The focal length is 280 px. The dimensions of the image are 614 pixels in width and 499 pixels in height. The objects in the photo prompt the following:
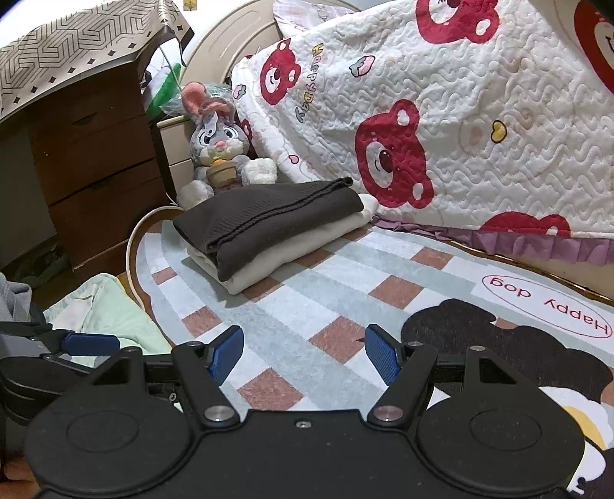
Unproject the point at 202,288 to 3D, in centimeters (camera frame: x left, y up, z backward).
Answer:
(20.0, -4.3, -55.1)

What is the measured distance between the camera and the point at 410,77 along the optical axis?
458 millimetres

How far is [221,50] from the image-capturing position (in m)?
1.037

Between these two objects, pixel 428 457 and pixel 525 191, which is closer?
pixel 428 457

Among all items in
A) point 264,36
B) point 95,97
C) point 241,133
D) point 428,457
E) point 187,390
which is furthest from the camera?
point 264,36

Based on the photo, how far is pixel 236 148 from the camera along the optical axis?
0.852 metres

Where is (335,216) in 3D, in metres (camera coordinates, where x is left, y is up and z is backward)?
(-0.069, 0.103, -0.573)

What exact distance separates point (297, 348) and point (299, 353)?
1.1cm

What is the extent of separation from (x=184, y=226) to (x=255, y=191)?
171mm

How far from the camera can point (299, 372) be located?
0.342m

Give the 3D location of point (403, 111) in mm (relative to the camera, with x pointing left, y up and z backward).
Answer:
(-212, 326, -511)

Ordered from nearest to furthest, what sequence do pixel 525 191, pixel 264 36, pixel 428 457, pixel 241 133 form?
pixel 428 457 < pixel 525 191 < pixel 241 133 < pixel 264 36

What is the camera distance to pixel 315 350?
372mm

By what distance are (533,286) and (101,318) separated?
2.686 ft

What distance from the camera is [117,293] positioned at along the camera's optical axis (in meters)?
0.520

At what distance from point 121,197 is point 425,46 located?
0.806 meters

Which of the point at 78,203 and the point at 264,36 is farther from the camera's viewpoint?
the point at 264,36

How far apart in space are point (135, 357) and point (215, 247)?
398 millimetres

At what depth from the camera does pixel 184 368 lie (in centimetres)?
7.8

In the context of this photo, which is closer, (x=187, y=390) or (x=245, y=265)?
(x=187, y=390)

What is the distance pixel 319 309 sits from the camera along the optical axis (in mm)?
447

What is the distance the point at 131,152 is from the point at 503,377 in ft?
2.705

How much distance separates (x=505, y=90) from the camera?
12.85 inches
